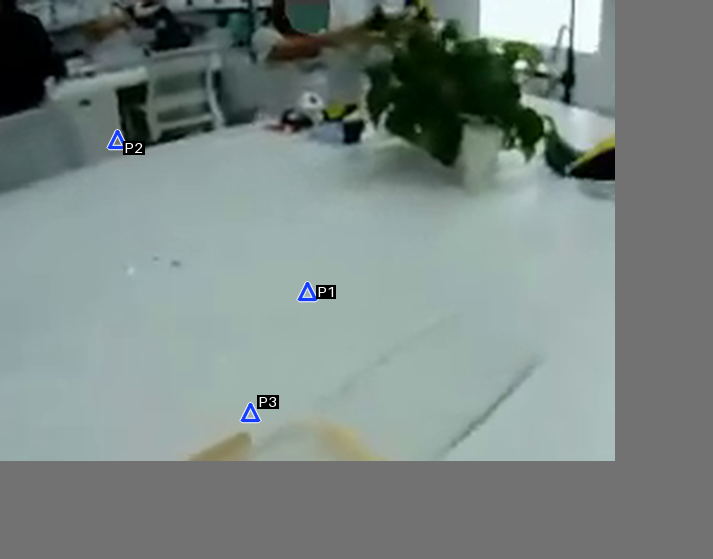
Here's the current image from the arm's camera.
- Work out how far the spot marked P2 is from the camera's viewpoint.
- 2798 mm
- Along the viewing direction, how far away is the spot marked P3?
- 395 mm
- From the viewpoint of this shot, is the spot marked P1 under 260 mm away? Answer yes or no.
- No
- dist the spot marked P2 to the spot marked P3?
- 2722 mm
